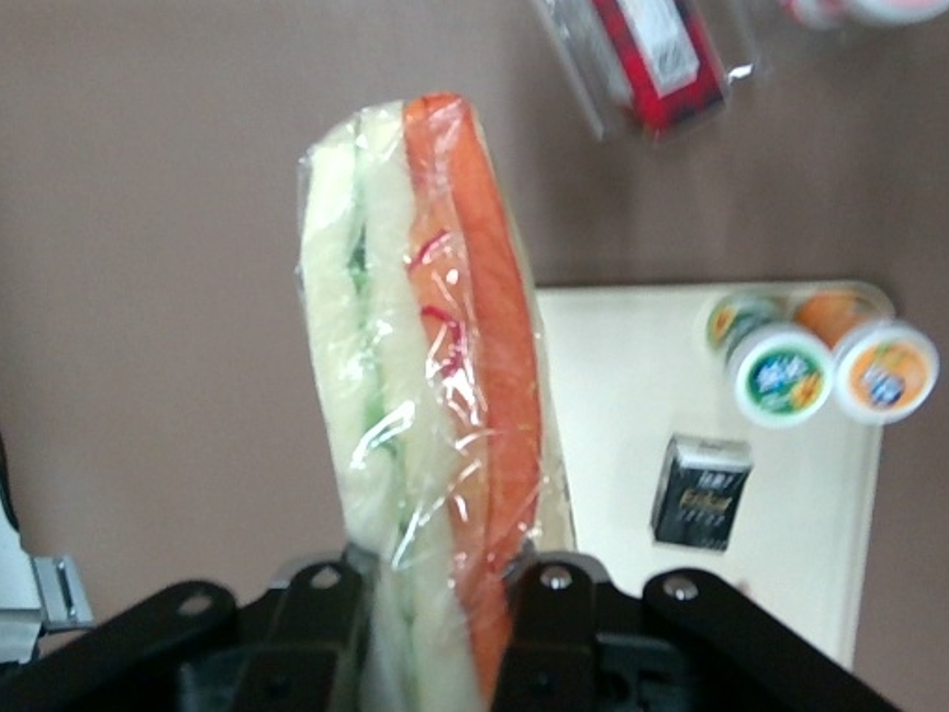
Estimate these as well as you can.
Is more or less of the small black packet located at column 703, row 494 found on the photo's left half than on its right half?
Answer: less
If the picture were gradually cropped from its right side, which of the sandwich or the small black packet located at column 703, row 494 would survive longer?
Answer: the sandwich
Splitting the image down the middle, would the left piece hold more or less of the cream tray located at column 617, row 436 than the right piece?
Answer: less
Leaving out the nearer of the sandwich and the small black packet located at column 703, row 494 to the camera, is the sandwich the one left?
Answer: no
